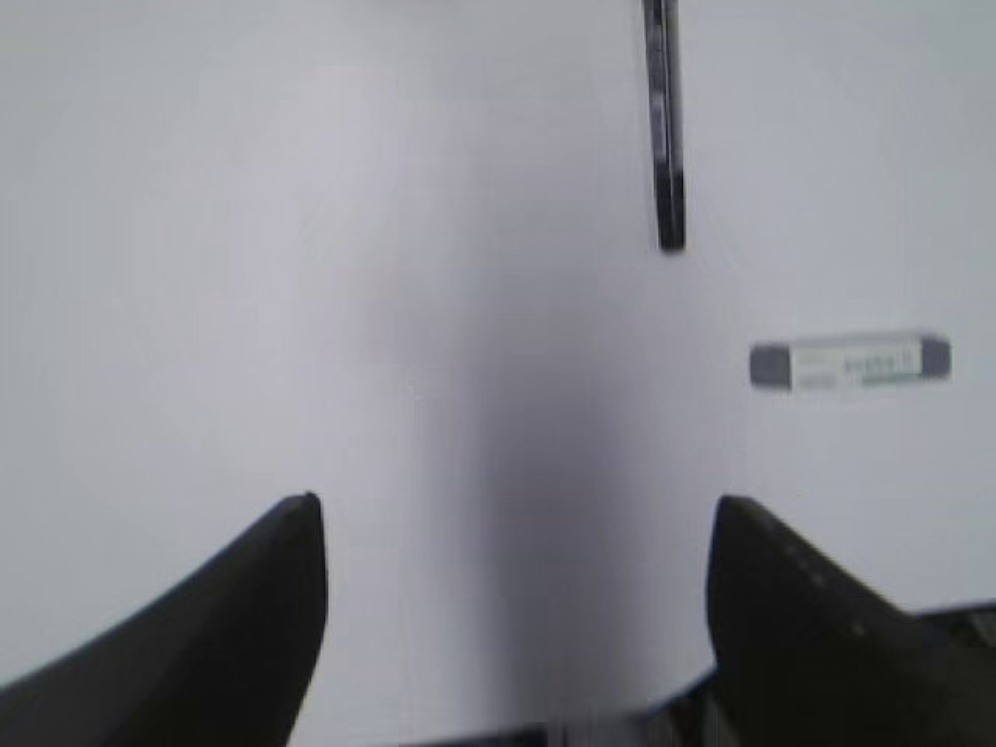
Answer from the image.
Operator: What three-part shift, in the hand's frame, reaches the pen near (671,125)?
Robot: Right by 2.0 inches, up by 2.1 inches, forward by 6.1 inches.
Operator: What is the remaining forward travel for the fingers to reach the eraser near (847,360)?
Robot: 5.6 inches.
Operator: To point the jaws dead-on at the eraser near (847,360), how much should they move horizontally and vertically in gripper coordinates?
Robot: Right by 4.5 inches, down by 0.9 inches.
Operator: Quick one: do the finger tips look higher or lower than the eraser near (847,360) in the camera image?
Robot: Lower.
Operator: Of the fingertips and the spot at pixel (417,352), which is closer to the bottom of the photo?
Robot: The fingertips.
